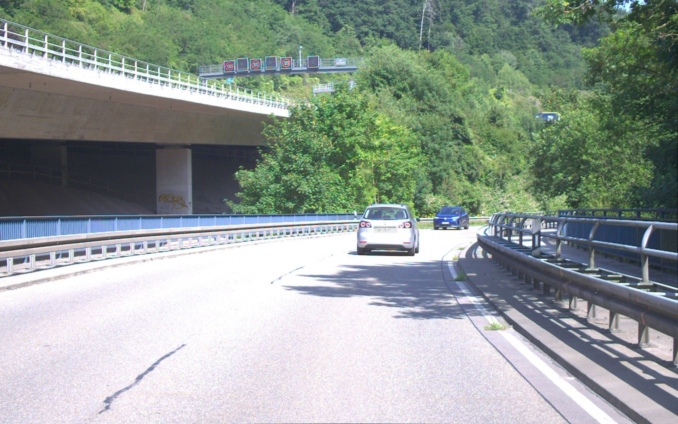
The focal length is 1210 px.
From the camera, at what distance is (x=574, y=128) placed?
1846 inches

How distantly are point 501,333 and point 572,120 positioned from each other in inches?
1312

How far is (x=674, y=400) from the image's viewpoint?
9092 mm

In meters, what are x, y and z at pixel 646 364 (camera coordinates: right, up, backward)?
(2.81, -1.42, -10.99)

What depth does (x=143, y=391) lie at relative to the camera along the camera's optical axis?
31.3ft

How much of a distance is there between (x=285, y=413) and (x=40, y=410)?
5.75 feet

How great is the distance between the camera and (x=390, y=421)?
28.0 feet

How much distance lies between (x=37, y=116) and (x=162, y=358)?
1997 inches

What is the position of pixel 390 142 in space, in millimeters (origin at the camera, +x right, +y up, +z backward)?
(3403, 4153, -77303)

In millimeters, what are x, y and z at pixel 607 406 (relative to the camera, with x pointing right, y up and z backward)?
(2084, -1516, -9313)

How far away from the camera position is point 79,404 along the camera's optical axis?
8.85 m

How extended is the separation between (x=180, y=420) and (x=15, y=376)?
2.46 m

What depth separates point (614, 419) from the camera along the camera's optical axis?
8.78 m

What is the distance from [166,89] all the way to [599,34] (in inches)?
2206

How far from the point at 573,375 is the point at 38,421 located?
4.98 m

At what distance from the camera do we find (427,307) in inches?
710

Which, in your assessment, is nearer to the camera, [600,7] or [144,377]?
[144,377]

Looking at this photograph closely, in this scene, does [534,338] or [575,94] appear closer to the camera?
[534,338]

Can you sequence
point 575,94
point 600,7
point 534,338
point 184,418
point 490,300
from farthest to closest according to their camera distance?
point 575,94 → point 490,300 → point 534,338 → point 600,7 → point 184,418

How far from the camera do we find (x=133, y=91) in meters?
63.8

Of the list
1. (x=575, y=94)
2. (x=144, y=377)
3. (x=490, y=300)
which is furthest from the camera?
(x=575, y=94)

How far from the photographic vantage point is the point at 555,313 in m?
16.4
